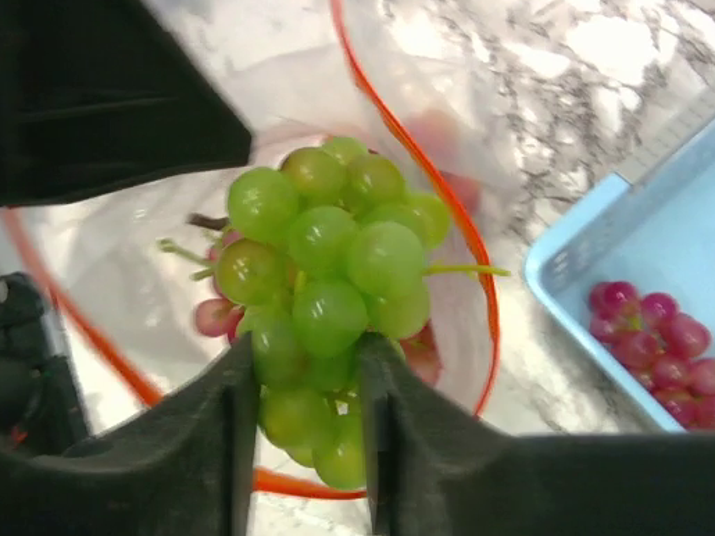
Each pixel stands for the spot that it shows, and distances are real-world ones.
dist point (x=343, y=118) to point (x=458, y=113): 0.08m
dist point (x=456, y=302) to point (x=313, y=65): 0.22m
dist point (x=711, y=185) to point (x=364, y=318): 0.27m
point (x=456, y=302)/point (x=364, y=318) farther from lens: point (x=456, y=302)
